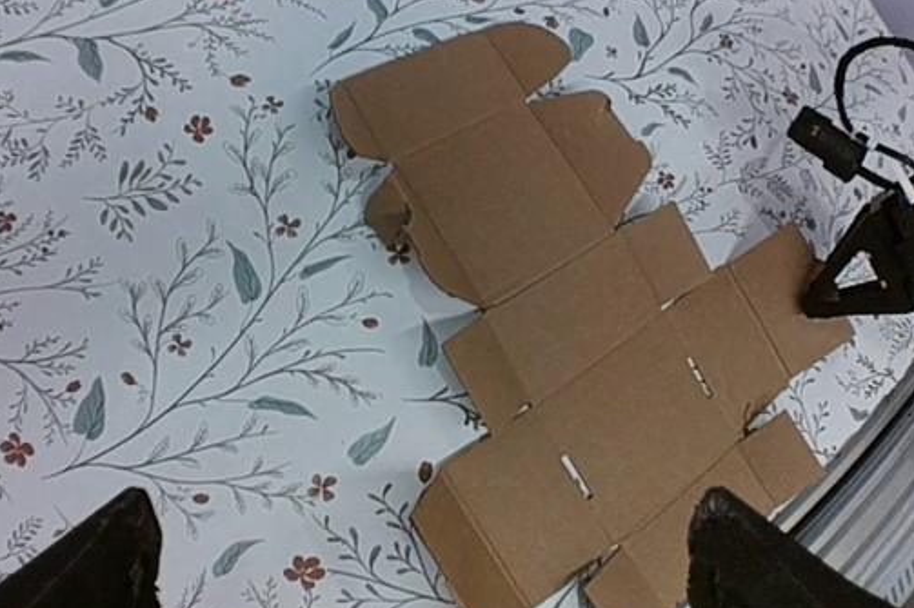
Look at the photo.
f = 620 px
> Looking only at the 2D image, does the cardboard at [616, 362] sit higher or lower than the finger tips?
higher
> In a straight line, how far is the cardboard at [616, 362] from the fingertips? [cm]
28.0
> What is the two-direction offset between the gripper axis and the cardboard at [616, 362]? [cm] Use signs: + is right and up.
(11.3, -13.7)
